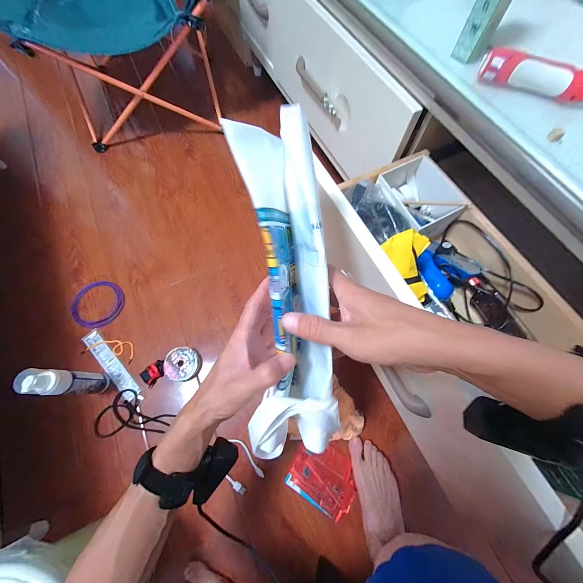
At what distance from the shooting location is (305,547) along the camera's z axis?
19.90 inches

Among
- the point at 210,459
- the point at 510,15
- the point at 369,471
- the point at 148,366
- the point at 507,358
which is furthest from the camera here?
the point at 148,366

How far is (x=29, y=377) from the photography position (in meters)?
0.443

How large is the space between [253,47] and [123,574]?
128.2cm

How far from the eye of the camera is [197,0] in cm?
63.3

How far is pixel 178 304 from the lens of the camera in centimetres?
68.5

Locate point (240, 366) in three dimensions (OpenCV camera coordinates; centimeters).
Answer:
(-5.1, 7.5, 25.0)

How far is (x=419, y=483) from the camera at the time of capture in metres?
0.550

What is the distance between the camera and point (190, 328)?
661mm

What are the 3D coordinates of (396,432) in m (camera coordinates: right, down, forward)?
(0.238, 0.322, 0.571)

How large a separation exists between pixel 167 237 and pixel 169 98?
0.791m

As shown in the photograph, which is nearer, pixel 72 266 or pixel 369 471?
pixel 369 471

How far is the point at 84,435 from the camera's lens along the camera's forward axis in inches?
23.05

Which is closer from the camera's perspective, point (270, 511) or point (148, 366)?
point (270, 511)

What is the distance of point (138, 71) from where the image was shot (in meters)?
1.105

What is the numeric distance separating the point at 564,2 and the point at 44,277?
1.157m

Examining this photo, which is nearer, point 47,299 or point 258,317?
point 258,317

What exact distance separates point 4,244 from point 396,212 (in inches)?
36.99

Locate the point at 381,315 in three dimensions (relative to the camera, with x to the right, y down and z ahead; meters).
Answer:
(0.071, 0.019, 0.198)

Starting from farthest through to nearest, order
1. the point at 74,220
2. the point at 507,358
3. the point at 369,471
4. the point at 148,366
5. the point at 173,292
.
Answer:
the point at 74,220, the point at 173,292, the point at 148,366, the point at 369,471, the point at 507,358

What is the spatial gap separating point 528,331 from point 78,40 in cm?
121.4

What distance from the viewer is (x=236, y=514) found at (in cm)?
51.9

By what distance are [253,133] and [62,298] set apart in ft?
2.453
